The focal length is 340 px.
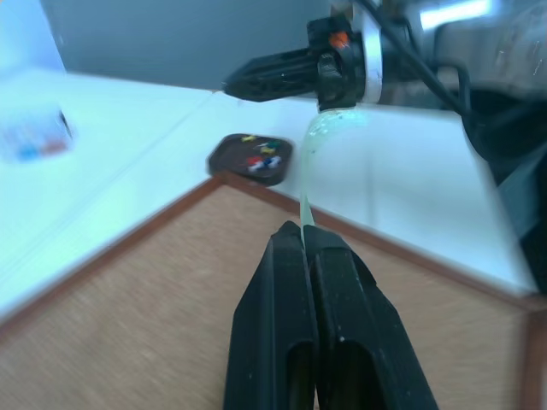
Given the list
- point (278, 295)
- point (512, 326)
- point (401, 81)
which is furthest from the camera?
point (401, 81)

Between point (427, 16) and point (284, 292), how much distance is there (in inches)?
9.40

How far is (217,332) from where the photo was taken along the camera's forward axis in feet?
0.667

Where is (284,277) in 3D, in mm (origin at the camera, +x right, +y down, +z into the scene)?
(2, 14, 68)

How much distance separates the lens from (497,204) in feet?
1.041

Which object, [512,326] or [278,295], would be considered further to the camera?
[512,326]

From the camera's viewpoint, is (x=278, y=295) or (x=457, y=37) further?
(x=457, y=37)

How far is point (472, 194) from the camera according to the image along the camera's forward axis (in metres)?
0.328

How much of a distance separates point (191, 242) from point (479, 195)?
27.7cm

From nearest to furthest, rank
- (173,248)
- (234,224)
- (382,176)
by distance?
(173,248) → (234,224) → (382,176)

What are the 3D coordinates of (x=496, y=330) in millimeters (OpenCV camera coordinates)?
(136, 75, 203)

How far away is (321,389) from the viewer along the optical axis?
6.1 cm

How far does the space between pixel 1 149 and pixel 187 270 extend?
314 mm

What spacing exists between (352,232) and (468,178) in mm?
170

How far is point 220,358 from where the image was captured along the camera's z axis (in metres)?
0.191

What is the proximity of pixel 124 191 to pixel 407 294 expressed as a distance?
10.93 inches

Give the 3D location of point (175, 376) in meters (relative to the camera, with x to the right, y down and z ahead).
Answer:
(-0.054, 0.092, 0.183)

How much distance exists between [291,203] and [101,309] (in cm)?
16.6

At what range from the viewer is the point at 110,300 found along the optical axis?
0.726 ft

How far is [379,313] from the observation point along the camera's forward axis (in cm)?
6.0

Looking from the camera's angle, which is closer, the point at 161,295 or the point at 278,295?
the point at 278,295

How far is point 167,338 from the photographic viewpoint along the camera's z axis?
200mm

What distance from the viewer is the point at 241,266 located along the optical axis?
0.244 metres
